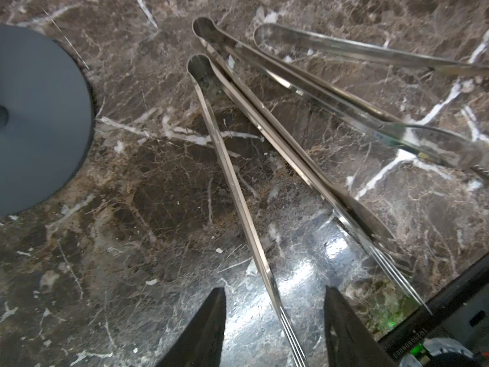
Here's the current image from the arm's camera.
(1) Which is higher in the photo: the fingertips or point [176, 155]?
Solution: Point [176, 155]
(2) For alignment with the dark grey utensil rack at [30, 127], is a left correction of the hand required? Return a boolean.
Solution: True
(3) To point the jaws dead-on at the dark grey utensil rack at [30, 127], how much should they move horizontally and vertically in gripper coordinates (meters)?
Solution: 0.190 m to the left, 0.052 m up
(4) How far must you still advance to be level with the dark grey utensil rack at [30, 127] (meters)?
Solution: 0.099 m
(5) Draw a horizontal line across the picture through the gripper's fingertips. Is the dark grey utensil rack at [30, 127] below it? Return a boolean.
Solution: False
